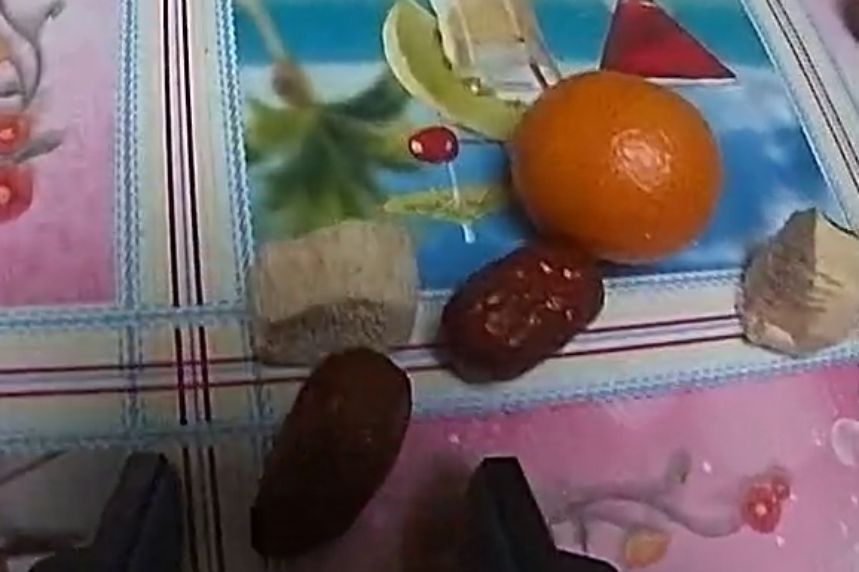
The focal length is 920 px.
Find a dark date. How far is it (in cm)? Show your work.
Location: (528, 300)
Endpoints: (446, 354), (598, 263)
Apparent size = √((598 - 446)² + (354 - 263)²) = 177 px
Real size ≈ 2.8 cm
Depth = focal length × real size / apparent size = 920 × 2.8 / 177 = 14.6 cm
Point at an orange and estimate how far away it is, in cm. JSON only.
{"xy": [611, 159], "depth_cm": 13.5}
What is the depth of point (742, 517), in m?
0.136
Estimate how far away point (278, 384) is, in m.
0.140
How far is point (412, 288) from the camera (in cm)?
13.1
